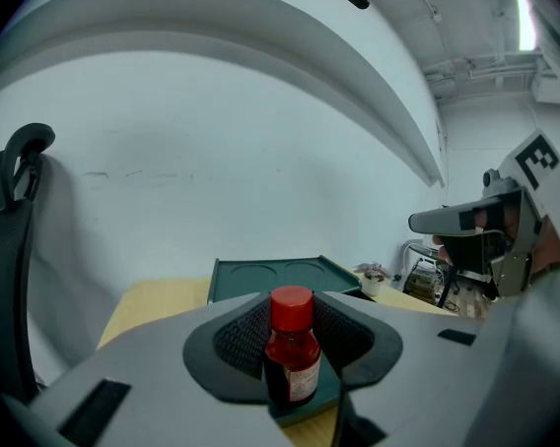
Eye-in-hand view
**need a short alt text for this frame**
Wrist camera view of gripper fingers around a red-capped bottle, with a green tray on a table behind.

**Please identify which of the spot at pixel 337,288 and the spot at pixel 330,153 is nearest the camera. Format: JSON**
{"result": "spot at pixel 337,288"}

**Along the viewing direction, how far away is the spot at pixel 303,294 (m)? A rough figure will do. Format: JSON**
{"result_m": 0.11}

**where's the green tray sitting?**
It's on the light wooden table, in front of the white wall.

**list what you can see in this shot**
A bottle with a red cap, gripper fingers, a green tray, a wooden table, part of a black chair, another handheld gripper device with a black and white marker, and a white wall.

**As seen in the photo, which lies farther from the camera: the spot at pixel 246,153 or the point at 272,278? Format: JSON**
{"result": "spot at pixel 246,153"}

